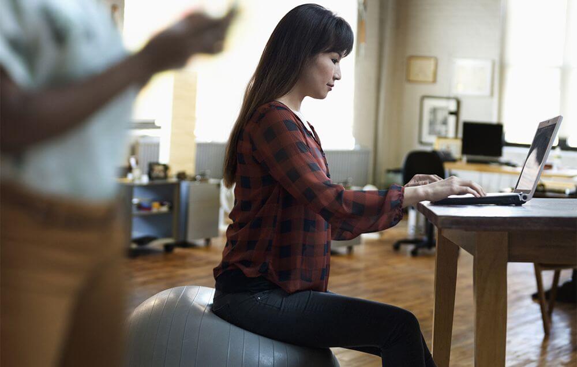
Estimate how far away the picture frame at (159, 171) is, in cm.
559.4
